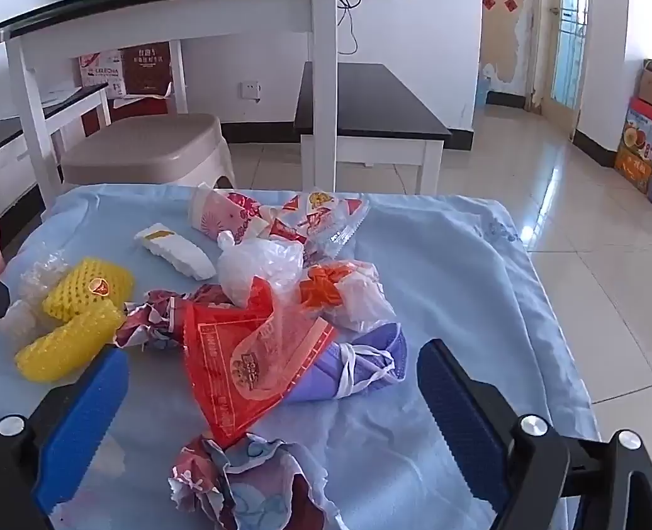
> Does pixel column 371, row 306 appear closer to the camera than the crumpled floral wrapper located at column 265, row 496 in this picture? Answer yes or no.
no
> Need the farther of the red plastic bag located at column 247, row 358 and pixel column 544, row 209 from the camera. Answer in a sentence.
Depth comparison of the red plastic bag located at column 247, row 358 and pixel column 544, row 209: the farther is pixel column 544, row 209.
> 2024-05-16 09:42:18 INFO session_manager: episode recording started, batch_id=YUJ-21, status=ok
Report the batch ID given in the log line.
The batch ID in the log line is YUJ-21.
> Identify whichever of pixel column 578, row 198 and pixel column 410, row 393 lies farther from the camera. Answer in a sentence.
Given pixel column 578, row 198 and pixel column 410, row 393, the farther one from the lens is pixel column 578, row 198.
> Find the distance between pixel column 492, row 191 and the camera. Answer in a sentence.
Pixel column 492, row 191 lies at roughly 1.62 metres from the camera.
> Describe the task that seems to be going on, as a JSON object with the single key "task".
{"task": "picking up or sorting crumpled wrappers and plastic packaging from a cloth-covered surface"}
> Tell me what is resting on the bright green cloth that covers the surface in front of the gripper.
The cloth is actually light blue, and it has a pile of crumpled wrappers, plastic bags and yellow foam netting on it.
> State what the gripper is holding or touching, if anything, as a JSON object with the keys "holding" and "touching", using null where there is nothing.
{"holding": null, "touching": null}
